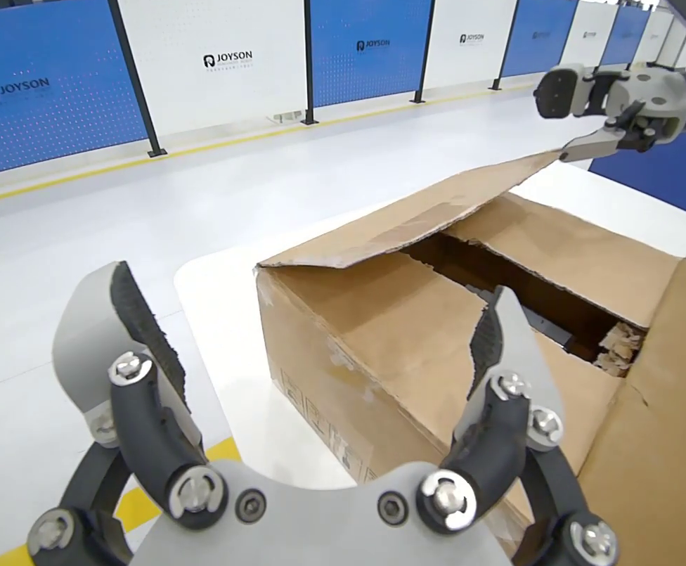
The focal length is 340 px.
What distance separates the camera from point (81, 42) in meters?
1.903

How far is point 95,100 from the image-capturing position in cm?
211.2

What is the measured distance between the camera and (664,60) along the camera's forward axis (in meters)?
5.725

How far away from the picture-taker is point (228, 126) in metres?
2.832

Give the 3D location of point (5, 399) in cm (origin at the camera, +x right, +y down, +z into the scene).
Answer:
(-110.9, 38.9, 98.4)

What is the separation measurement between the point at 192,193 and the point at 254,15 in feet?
5.104

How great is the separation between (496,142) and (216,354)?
10.567 feet

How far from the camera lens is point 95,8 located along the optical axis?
1855 mm

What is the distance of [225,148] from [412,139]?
5.189ft

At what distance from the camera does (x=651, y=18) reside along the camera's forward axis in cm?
515.9

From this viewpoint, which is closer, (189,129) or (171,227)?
(171,227)

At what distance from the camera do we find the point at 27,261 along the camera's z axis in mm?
1499

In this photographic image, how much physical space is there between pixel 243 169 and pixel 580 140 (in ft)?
7.629

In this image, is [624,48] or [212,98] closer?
[212,98]

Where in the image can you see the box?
(443, 330)

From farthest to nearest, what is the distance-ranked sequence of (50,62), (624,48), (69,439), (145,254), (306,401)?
(624,48) → (50,62) → (145,254) → (69,439) → (306,401)

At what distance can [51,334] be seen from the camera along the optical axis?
119.7 cm

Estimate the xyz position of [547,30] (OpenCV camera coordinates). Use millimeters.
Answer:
(2711, -3318, 4300)
